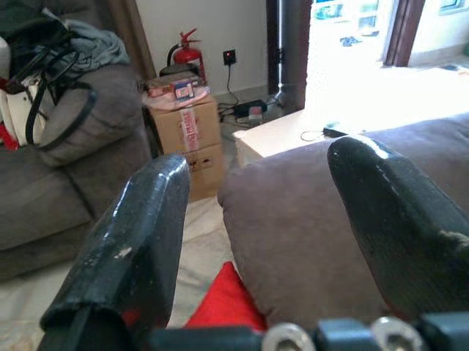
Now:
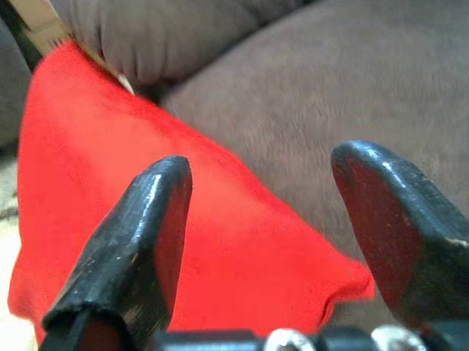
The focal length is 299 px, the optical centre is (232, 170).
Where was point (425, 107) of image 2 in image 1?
out of view
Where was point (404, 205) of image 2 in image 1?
on the gripper
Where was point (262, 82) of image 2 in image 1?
out of view
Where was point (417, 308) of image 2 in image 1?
on the gripper
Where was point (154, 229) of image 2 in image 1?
on the gripper
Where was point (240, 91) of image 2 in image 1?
out of view
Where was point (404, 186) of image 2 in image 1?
on the gripper
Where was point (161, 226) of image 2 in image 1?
on the gripper
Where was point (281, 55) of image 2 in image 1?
out of view
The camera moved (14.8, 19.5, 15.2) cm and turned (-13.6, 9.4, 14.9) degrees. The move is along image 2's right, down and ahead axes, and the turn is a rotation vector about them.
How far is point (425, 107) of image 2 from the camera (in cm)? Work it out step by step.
In image 1: out of view, so can't triangulate
Depth by eye: about 20.7 cm
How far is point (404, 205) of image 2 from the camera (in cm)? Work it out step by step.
In image 1: it moves with the camera, so can't triangulate
Depth by eye: about 6.5 cm
